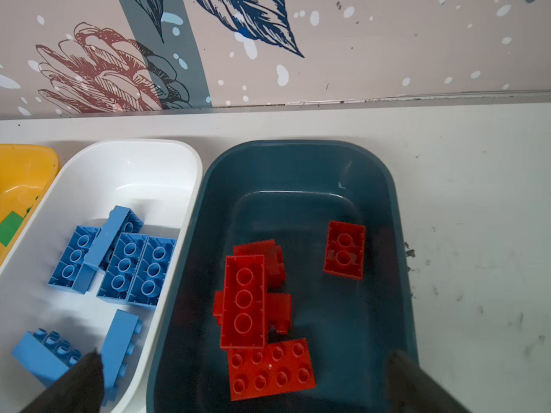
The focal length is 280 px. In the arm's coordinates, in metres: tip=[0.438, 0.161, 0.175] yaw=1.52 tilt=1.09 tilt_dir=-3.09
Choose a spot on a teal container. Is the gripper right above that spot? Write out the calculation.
Teal container: pixel (292, 160)
Going straight down, the gripper lands at: (276, 392)
Offset right in the image ≈ 0.032 m
Offset up in the image ≈ 0.181 m
Image right, in the arm's axes = (cos(yaw), sin(yaw)) = (cos(1.52), sin(1.52)) = (0.051, 0.999)
Image up, in the arm's axes = (-sin(yaw), cos(yaw)) = (-0.999, 0.051)
Move = offset right × image right + offset up × image up = 0.032 × (0.051, 0.999) + 0.181 × (-0.999, 0.051) = (-0.179, 0.041) m
Target = tip + move = (0.438, 0.161) + (-0.179, 0.041) = (0.259, 0.202) m
Distance to move = √((-0.179)² + 0.041²) = 0.184 m
Lined up (within 0.02 m)? 0.184 ≥ 0.02, so no
